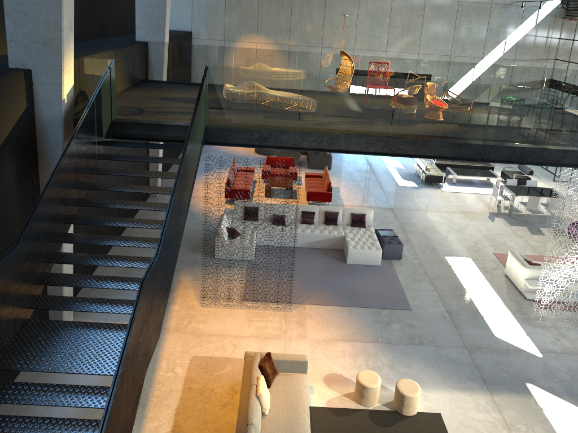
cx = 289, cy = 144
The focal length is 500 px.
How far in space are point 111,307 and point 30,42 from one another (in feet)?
14.1

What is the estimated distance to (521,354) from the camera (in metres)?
9.44

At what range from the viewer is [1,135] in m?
7.14

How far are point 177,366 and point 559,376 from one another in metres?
6.80

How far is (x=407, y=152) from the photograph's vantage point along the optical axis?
944 cm

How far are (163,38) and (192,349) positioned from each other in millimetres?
8965

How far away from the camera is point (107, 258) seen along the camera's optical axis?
7.16m

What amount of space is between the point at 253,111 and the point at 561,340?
10.8m

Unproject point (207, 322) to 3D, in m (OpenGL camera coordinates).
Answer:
(-1.61, -3.51, -9.76)

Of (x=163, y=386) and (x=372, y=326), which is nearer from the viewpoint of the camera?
(x=163, y=386)

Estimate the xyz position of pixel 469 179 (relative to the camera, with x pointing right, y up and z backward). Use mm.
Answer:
(7175, -1385, -19705)

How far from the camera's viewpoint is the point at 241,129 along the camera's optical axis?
932 centimetres

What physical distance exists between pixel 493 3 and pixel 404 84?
16.2 ft

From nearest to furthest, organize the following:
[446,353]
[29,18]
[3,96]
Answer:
[3,96] < [29,18] < [446,353]

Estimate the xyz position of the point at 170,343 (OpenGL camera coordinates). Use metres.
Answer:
(-2.17, -3.65, -9.09)

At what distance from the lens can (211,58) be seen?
3015 cm

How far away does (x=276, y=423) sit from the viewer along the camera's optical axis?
23.0 feet

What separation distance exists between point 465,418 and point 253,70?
22610 mm

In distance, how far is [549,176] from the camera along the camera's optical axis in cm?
2085

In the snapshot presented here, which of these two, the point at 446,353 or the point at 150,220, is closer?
the point at 150,220

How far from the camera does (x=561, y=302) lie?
10488 mm

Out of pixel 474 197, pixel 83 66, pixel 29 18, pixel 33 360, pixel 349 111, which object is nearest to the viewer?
pixel 33 360

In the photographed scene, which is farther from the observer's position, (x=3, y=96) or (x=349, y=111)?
(x=349, y=111)
